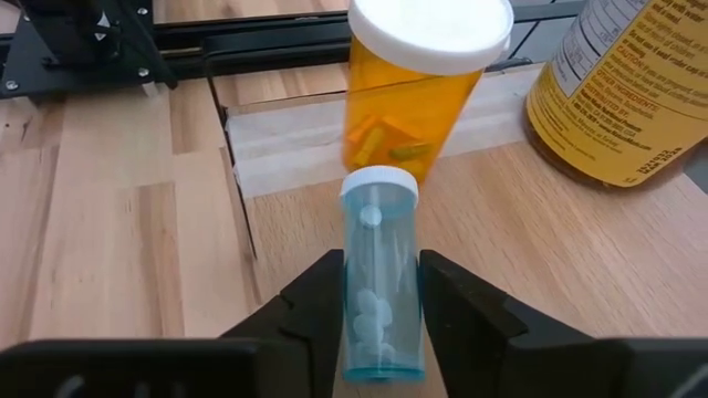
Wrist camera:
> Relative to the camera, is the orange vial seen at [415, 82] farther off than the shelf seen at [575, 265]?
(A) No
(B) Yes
A
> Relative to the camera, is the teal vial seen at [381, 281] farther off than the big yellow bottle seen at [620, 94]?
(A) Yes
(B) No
B
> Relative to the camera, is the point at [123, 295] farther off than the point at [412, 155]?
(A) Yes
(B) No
A
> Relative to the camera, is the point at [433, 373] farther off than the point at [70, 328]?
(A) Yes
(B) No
B
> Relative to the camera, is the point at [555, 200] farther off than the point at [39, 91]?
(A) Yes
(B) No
B
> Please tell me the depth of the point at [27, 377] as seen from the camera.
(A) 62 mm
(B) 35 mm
B
